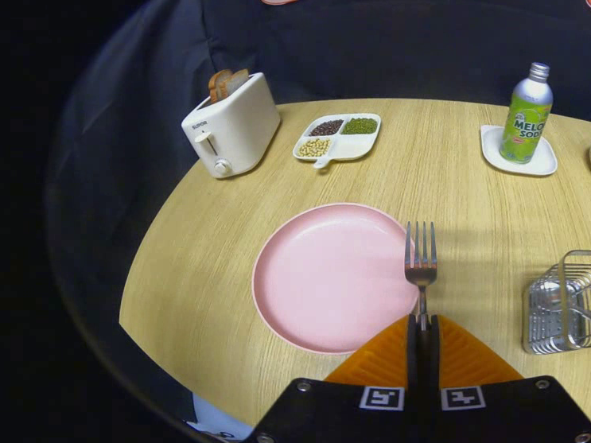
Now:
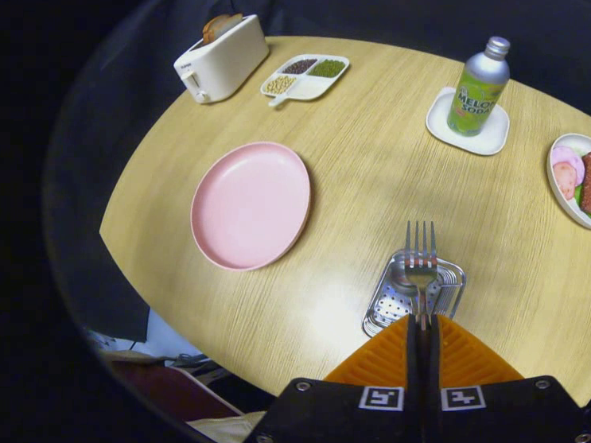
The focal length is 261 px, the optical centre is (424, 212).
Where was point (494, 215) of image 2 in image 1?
[582, 223]
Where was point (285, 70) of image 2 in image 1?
[313, 133]
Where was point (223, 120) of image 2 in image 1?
[255, 193]
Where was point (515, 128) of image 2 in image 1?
[554, 147]
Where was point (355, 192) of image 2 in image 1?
[454, 235]
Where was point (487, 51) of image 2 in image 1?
[532, 75]
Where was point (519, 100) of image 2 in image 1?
hidden
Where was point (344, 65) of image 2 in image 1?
[376, 121]
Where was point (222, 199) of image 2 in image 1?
[291, 275]
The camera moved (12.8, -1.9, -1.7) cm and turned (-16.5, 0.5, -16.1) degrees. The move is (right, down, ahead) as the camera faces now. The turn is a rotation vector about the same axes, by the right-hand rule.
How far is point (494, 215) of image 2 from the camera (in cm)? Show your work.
Match in image 1: (582, 223)
Lens distortion: too large to triangulate
Estimated depth ≈ 34.4 cm
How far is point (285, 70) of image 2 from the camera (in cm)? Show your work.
Match in image 1: (313, 133)
Lens distortion: too large to triangulate
Estimated depth ≈ 38.1 cm
